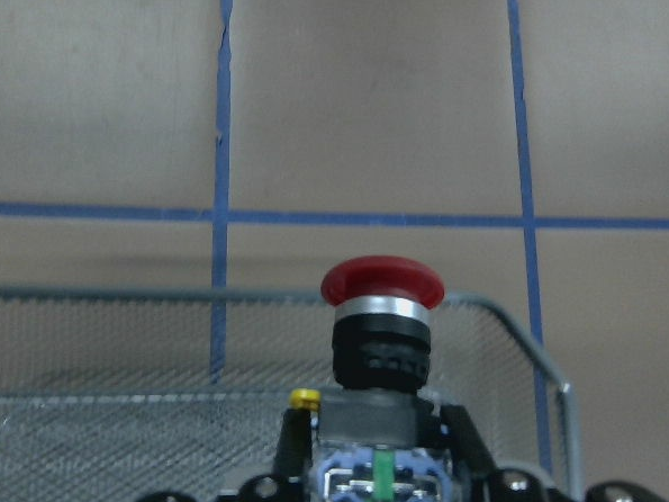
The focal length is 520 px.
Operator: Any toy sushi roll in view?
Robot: No
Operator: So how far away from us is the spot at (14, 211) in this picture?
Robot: 33.6cm
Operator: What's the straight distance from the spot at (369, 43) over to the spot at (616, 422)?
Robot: 33.8cm
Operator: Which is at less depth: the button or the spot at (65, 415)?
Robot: The button
